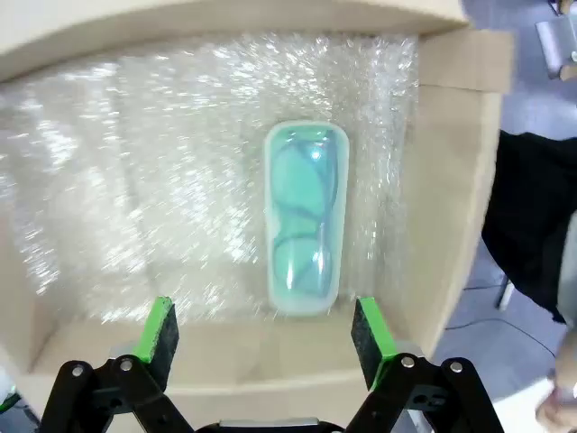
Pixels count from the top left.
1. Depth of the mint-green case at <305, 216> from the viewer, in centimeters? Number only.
23.7
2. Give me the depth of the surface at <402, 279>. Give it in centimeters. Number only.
25.2
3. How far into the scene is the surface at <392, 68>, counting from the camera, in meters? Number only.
0.207
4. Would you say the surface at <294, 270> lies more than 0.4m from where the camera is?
no
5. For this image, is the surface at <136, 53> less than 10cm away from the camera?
no
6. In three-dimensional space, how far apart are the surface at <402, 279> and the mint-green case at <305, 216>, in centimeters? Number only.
9.6
